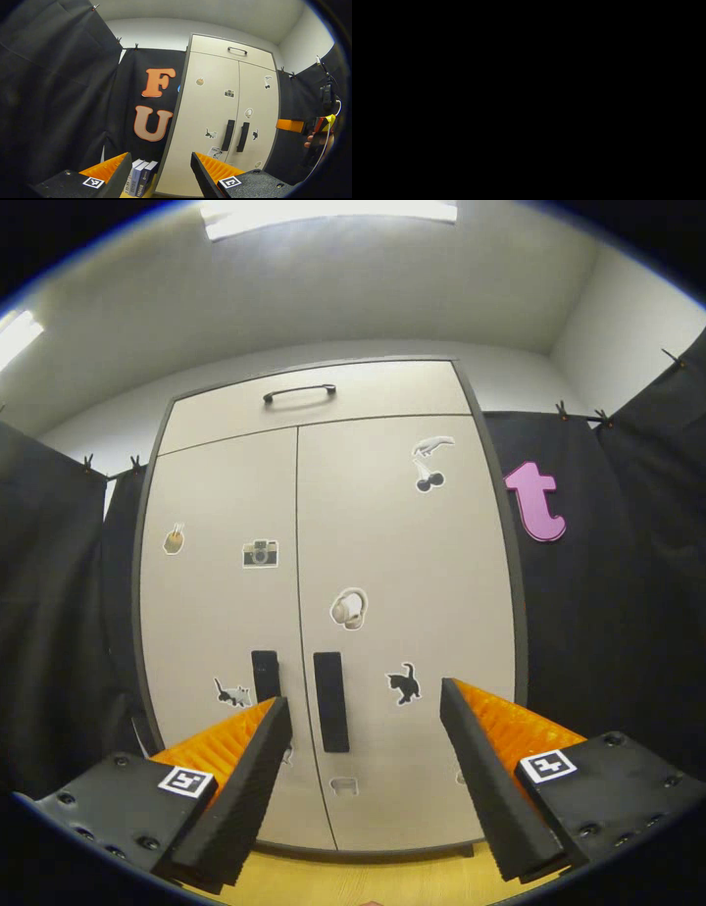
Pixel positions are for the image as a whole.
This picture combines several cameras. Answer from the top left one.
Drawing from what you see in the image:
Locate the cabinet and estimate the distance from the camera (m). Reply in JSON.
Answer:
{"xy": [209, 107], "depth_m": 0.506}

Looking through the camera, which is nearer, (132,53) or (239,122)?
(239,122)

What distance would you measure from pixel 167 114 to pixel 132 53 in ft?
2.758

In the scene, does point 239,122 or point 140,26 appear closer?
point 239,122

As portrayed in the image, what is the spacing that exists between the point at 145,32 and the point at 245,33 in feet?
6.187

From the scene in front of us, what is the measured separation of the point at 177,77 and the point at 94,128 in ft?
2.943

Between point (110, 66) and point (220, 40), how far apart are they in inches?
37.38

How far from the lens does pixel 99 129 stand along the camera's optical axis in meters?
0.891

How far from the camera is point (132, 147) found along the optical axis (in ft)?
3.279

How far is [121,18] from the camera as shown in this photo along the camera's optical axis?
6.307ft

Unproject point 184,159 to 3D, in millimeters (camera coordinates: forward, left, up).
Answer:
(460, -45, -292)

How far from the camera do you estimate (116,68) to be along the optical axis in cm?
107.3

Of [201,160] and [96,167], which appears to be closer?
[96,167]

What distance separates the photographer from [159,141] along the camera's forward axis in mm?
984

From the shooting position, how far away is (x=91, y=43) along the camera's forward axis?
2.024 ft

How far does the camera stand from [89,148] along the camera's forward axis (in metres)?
0.758

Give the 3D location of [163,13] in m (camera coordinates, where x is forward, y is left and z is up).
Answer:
(1.782, 0.171, 1.843)

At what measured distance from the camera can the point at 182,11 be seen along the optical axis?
1666 mm
